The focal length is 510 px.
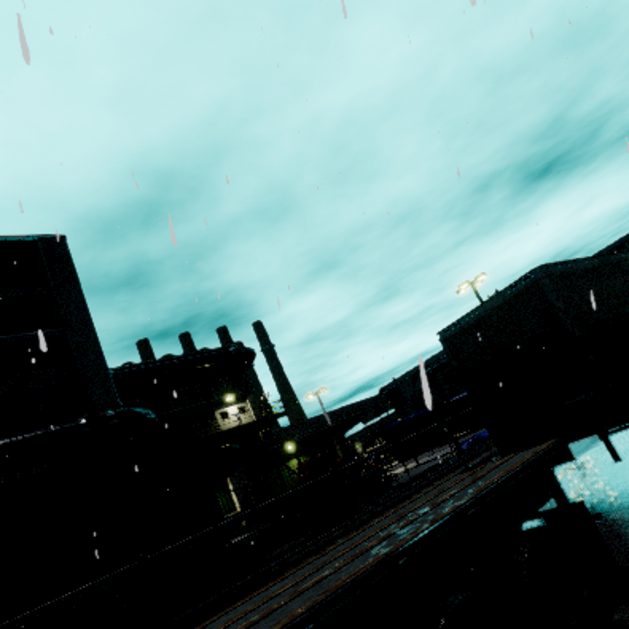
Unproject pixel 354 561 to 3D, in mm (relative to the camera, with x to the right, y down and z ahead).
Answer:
(360, 2215, 4500)

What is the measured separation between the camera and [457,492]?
5634 millimetres

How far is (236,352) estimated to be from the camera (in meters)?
40.6

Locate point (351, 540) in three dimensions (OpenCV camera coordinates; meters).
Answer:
(0.43, 2.65, 5.89)

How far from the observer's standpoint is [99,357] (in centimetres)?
1943

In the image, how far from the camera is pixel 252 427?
37963mm

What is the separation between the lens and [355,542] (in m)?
5.47

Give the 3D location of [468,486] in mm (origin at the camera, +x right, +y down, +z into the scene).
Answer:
(1780, 1985, 5741)

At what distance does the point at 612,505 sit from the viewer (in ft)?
27.2

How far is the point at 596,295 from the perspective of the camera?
906 cm

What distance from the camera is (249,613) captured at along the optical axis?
438cm

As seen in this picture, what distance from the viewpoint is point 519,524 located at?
5.50 metres
